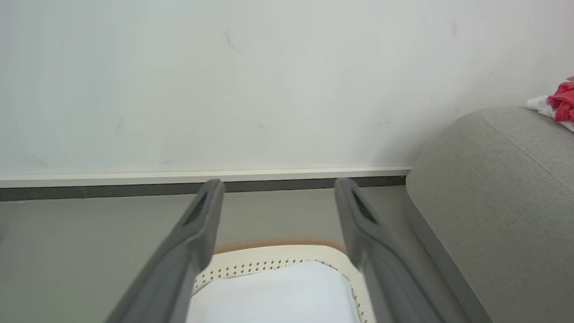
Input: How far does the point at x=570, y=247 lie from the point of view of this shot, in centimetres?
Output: 36.5
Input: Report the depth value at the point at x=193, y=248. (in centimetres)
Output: 8.0
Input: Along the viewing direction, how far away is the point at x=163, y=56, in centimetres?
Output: 46.0
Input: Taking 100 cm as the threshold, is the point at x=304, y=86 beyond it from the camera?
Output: no
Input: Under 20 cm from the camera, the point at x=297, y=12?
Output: no
